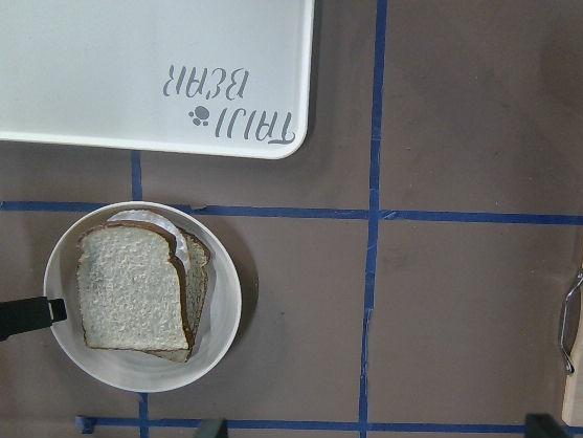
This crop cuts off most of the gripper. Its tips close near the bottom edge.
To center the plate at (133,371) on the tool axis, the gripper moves 9.0in to the left and 4.2in down.
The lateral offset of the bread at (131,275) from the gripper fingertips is 8.2in to the left.
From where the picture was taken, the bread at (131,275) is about 18.3in away.
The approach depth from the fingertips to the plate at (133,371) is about 13.5in.
